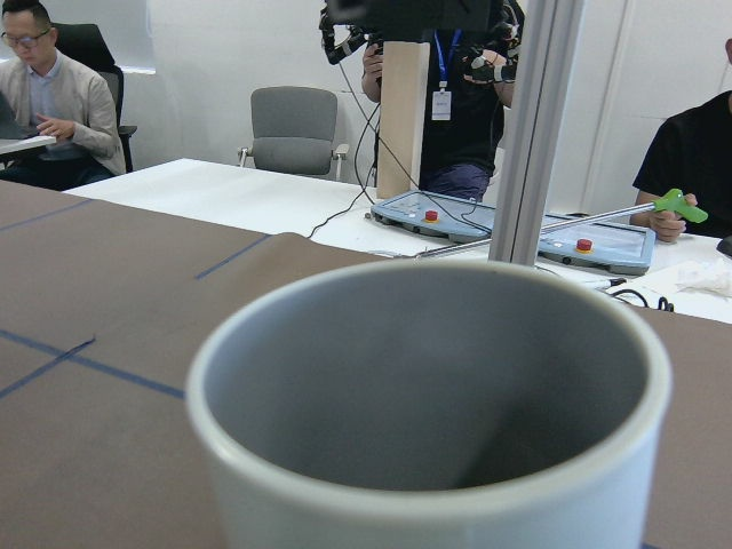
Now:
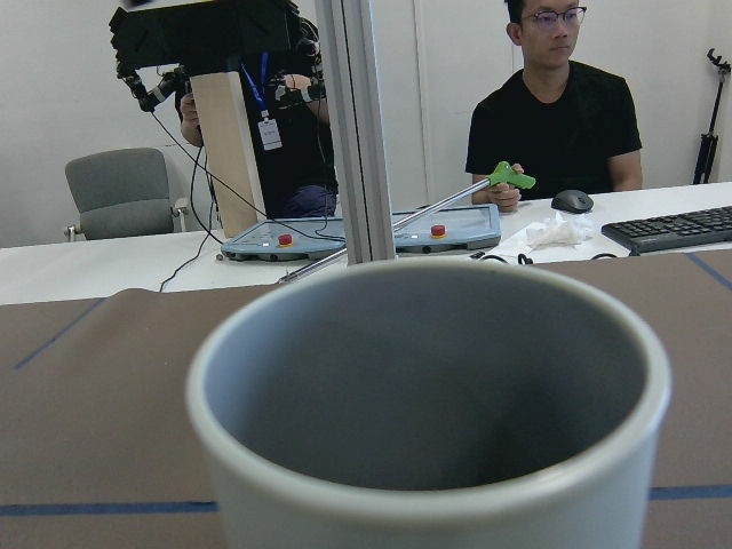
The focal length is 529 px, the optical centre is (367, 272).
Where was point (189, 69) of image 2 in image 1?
[385, 34]
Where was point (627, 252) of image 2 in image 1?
out of view
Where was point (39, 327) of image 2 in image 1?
[216, 247]
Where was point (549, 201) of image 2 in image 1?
[716, 242]
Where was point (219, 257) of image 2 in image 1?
[367, 216]
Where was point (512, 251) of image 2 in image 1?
[657, 286]
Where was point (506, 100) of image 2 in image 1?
[703, 120]
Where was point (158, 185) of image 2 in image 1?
[326, 127]
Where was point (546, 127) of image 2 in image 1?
out of view
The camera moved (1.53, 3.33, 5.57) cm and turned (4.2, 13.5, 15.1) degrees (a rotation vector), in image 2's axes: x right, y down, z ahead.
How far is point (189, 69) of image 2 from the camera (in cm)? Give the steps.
In image 1: (385, 34)
Lens distortion: small
Corrected for the turn = (385, 34) rotated by (-4.2, -13.5, -15.1) degrees = (203, 92)
Disparity in y = 92 - 69 = 23 px
Pixels from centre = 92 - 272 = -180 px
Depth = (focal length * move down - pixels from centre * move ahead) / disparity = (529 * 3.33 - (-180) * 5.57) / 23 = (1761.57 - (-1002.6)) / 23 = 2764.17 / 23 = 120.2 cm
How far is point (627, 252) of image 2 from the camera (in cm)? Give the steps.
In image 1: out of view, so can't triangulate
Depth ~ 96.7 cm
